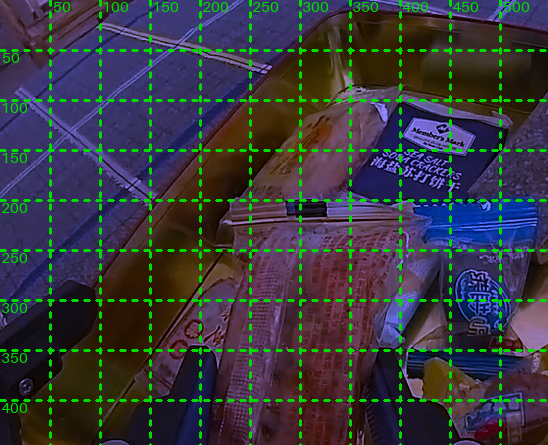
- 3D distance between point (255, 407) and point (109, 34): 422mm
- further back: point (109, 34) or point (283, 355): Point (109, 34)
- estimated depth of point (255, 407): 102mm
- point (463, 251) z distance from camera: 147mm
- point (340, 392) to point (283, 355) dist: 15mm
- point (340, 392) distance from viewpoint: 99mm
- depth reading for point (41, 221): 266mm
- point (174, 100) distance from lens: 303mm
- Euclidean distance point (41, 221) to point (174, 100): 114mm
